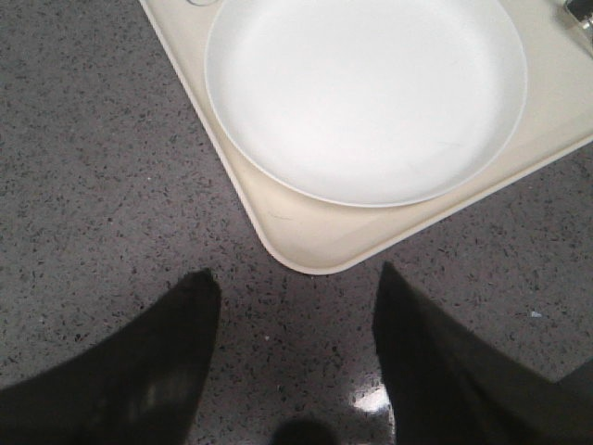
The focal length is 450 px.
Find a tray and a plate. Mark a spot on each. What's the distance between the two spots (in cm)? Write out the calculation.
Tray: pixel (316, 236), depth: about 24.5 cm
Plate: pixel (377, 102), depth: about 27.5 cm
Gap across the image: about 8.8 cm
Depth gap = 27.5 - 24.5 = 3.0 cm
Distance = sqrt(gap across the image^2 + depth gap^2) = sqrt(8.8^2 + 3.0^2) = 9.3 cm
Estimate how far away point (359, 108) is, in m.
0.273
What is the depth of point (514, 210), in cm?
25.1
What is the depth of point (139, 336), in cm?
8.4
